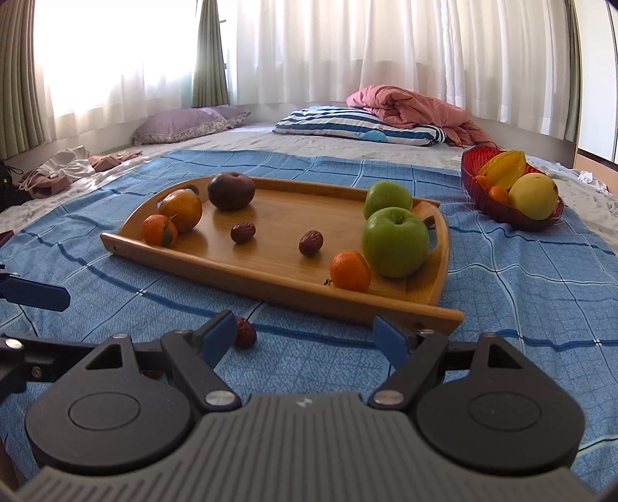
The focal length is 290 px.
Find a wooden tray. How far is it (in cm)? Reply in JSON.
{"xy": [297, 281], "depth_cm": 21.6}
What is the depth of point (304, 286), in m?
0.212
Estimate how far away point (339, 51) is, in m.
1.417
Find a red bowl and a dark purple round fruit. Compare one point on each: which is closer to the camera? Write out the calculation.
Red bowl: pixel (475, 157), depth ~ 47.1 cm
Dark purple round fruit: pixel (230, 190), depth ~ 37.2 cm
Comparison: 37.2 < 47.1
Closer: dark purple round fruit
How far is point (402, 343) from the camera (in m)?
0.098
